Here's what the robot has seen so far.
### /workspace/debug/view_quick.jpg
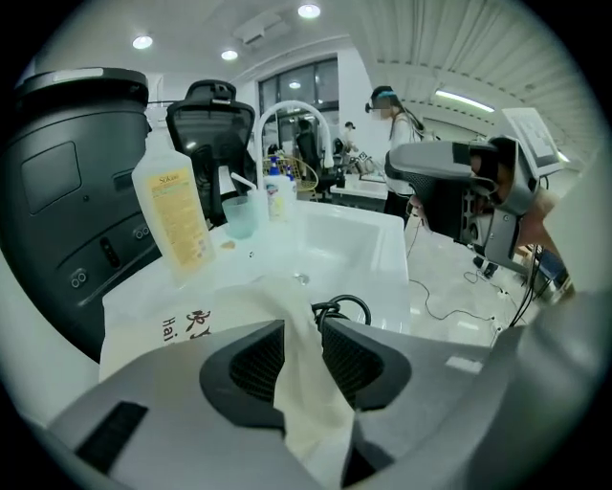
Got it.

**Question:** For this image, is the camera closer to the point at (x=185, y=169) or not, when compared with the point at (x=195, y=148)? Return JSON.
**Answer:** {"answer": true}

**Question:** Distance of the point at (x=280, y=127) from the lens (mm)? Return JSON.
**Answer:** {"answer_mm": 4316}

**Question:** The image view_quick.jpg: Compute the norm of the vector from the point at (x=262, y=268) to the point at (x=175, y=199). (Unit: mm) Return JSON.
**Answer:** {"answer_mm": 268}

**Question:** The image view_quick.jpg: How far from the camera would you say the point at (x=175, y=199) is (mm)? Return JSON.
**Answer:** {"answer_mm": 179}

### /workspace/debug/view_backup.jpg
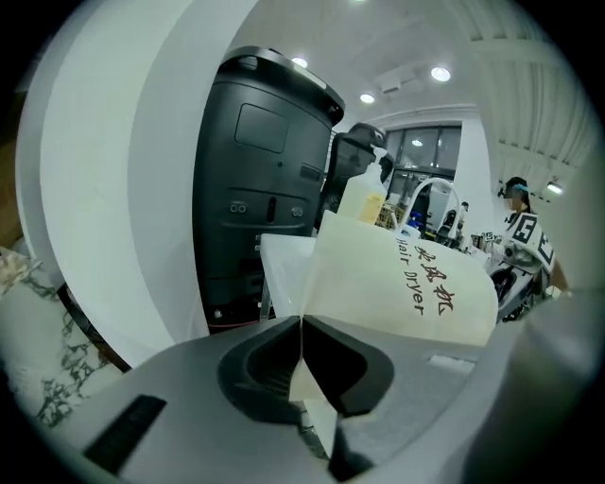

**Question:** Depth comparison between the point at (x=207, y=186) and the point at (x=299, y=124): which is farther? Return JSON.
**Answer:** {"answer": "point at (x=299, y=124)"}

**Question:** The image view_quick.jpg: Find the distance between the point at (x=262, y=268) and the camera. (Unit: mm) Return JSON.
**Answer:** {"answer_mm": 394}

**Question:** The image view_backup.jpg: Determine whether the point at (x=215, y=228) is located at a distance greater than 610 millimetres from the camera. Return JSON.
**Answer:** {"answer": false}

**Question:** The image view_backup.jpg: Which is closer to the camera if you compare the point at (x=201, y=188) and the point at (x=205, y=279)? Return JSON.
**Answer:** {"answer": "point at (x=201, y=188)"}

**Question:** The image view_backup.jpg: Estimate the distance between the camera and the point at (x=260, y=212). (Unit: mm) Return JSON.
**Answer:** {"answer_mm": 458}

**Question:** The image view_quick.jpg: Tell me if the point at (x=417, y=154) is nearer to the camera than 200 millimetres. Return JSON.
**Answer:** {"answer": true}

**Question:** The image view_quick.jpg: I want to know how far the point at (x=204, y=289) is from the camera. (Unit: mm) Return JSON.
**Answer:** {"answer_mm": 252}

